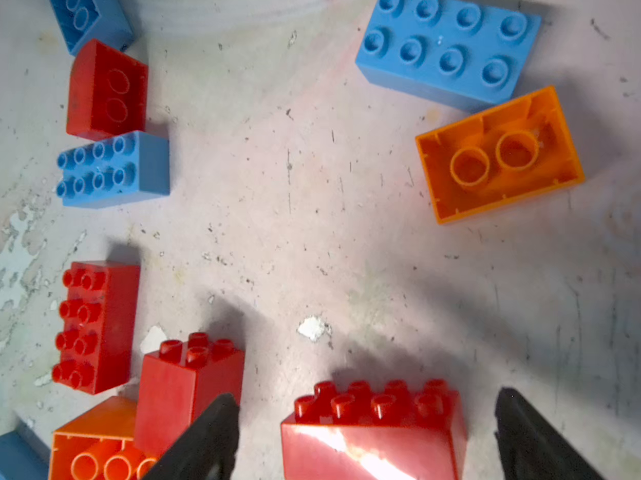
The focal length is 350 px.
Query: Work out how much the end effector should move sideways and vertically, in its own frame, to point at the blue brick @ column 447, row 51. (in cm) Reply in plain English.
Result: To center the blue brick @ column 447, row 51 on the tool axis, the gripper moves 3.2 cm to the right and 7.9 cm up.
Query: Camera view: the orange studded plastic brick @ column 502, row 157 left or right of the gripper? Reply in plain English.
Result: Horizontally, the orange studded plastic brick @ column 502, row 157 is offset from the gripper to the right.
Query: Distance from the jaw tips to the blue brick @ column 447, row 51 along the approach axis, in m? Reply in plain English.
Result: Moving straight along its axis, the tool tip reaches the level of the blue brick @ column 447, row 51 after 0.077 m.
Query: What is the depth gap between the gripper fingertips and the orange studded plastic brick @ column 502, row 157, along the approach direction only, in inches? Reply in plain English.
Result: The approach depth from the fingertips to the orange studded plastic brick @ column 502, row 157 is about 2.5 in.
